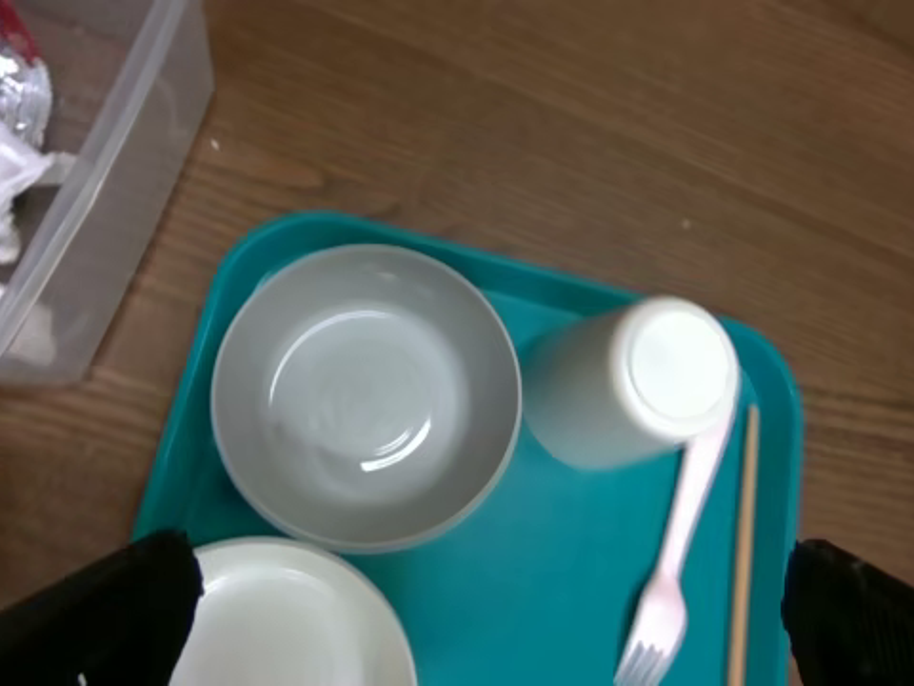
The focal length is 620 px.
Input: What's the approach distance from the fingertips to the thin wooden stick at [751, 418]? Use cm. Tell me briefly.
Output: That'd be 21 centimeters.
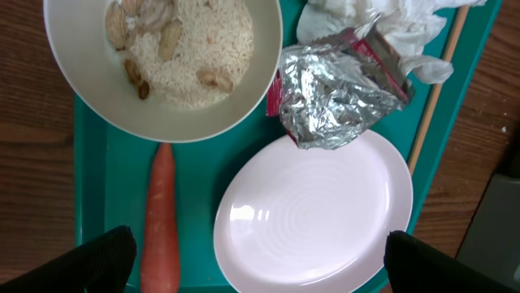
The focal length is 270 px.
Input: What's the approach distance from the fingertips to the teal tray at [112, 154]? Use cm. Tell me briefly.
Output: That'd be 10 centimeters.
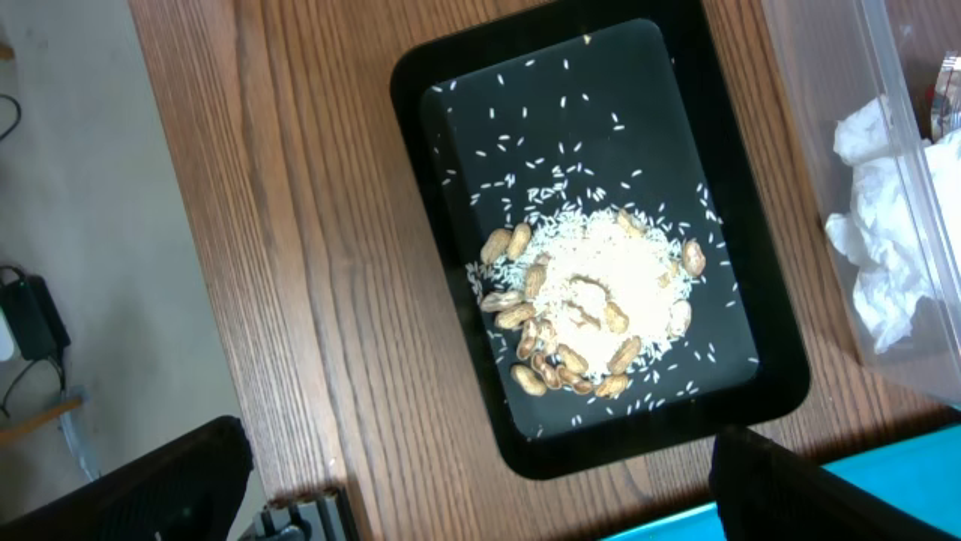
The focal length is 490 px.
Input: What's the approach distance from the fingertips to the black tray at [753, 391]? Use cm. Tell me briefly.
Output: That'd be 18 centimeters.
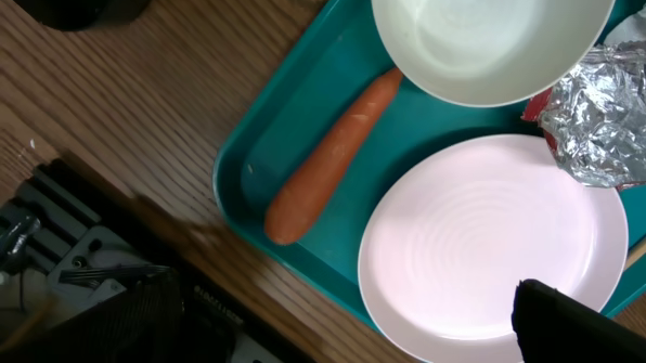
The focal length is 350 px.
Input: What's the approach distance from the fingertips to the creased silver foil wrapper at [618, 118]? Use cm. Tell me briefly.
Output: That'd be 11 centimeters.
